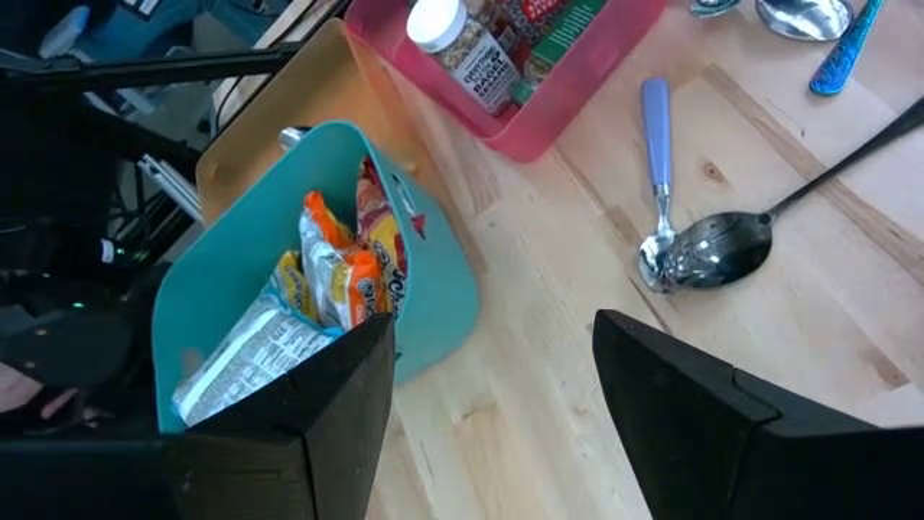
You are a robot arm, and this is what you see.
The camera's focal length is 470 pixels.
Input: Relative move from jaws to the white-lidded jar at (451, 36)?
Output: Left 1.7 centimetres, up 8.5 centimetres, forward 26.6 centimetres
Input: How far must I translate sideways so my jaws align with the large spoon at (719, 250)?
Output: Right 14.6 centimetres
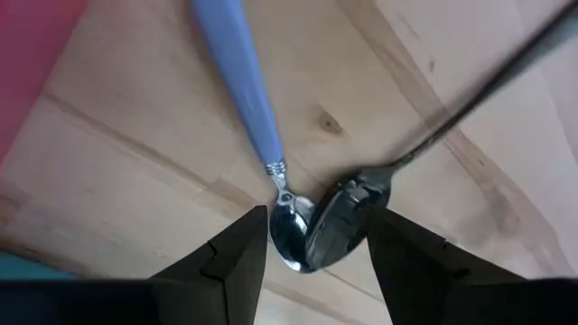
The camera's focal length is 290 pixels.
Input: Relative move from jaws to the metal spoon at (239, 51)?
Output: Left 3.0 centimetres, up 5.8 centimetres, forward 2.6 centimetres
